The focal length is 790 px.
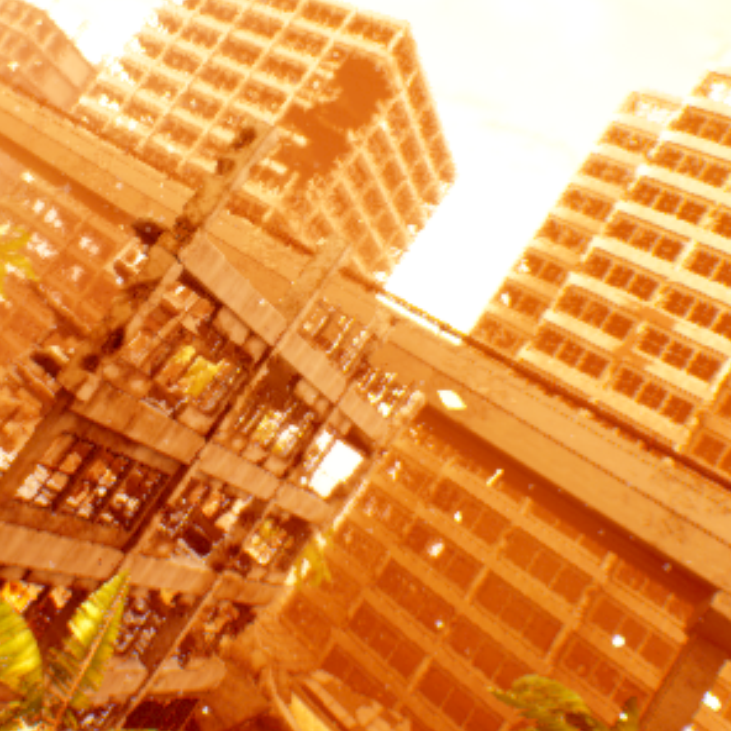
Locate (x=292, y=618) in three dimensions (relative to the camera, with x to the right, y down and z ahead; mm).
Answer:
(-5895, 17716, 60825)

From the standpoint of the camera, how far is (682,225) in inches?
2145

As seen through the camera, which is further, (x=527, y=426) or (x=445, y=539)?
(x=445, y=539)

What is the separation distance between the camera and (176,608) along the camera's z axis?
72.7 feet

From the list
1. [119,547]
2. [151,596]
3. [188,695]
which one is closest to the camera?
[119,547]

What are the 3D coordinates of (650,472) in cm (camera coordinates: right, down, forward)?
(1029, 365, 3390)

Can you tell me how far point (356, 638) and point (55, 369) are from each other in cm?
4184

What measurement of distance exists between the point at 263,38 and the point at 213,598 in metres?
54.6

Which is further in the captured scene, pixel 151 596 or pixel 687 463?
pixel 687 463

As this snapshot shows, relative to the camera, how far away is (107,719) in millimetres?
21567

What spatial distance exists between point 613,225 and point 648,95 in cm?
1344

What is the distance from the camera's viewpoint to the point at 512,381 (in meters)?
36.0

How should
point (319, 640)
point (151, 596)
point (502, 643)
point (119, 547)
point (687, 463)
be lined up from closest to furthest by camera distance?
point (119, 547) < point (151, 596) < point (687, 463) < point (502, 643) < point (319, 640)

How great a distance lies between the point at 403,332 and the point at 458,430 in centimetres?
560

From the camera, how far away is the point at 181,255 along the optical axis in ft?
44.5

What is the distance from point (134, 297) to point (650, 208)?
4840 centimetres

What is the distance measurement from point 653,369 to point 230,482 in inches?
1503

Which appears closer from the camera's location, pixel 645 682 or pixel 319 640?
pixel 645 682

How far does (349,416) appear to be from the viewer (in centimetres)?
2418

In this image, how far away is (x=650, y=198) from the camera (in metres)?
59.0

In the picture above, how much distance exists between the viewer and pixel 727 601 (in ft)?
107

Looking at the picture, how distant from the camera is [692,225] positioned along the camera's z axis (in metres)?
54.6

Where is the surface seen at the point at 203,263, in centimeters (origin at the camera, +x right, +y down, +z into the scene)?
(-304, -192, 1434)
